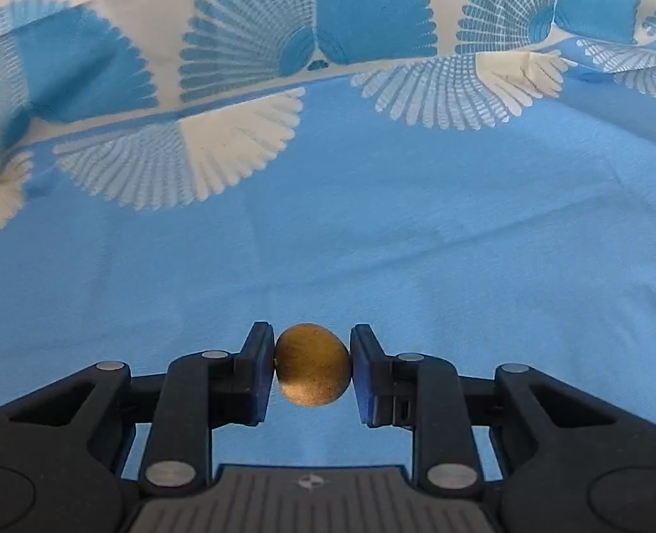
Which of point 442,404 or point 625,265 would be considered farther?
point 625,265

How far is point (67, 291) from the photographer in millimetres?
349

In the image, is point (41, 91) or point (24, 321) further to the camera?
point (41, 91)

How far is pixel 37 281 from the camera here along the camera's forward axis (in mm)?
356

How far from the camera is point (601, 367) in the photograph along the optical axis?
277mm

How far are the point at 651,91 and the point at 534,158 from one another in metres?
0.230

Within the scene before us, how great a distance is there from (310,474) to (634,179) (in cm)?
41.8

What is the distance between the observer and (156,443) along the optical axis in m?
0.070

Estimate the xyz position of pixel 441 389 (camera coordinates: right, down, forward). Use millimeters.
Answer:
(23, 25, 93)

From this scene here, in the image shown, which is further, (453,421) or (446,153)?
(446,153)

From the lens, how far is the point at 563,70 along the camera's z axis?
445mm

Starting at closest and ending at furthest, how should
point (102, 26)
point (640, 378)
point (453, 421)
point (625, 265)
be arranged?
point (453, 421), point (640, 378), point (625, 265), point (102, 26)

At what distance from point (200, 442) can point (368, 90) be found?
422 millimetres

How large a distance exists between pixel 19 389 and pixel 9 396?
0.010 m

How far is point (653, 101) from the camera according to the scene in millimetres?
430

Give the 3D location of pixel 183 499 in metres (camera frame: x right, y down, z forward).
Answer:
(-0.019, 0.032, 0.058)

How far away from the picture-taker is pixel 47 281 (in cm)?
35.6

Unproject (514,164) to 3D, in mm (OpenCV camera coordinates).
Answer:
(163, -86, 388)

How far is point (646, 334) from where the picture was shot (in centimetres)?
28.5

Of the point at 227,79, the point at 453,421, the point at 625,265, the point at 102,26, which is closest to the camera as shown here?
the point at 453,421

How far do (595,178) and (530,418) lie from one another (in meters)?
0.366

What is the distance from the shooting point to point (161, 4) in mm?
375

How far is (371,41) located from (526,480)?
1.561 ft
